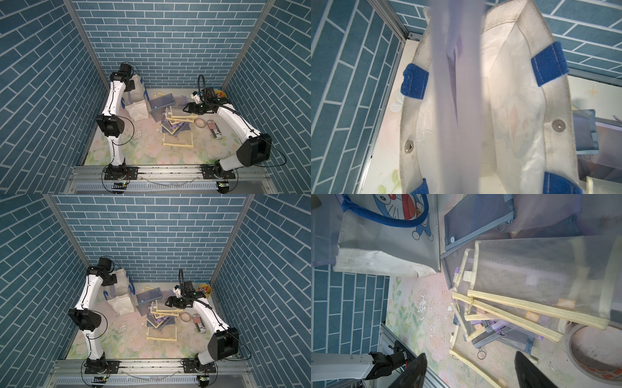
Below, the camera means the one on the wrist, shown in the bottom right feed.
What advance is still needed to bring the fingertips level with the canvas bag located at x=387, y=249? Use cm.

22.3 cm.

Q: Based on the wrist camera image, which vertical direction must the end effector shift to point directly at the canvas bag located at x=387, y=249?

Up.

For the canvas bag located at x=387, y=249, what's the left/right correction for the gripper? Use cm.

Left: 20.2 cm.

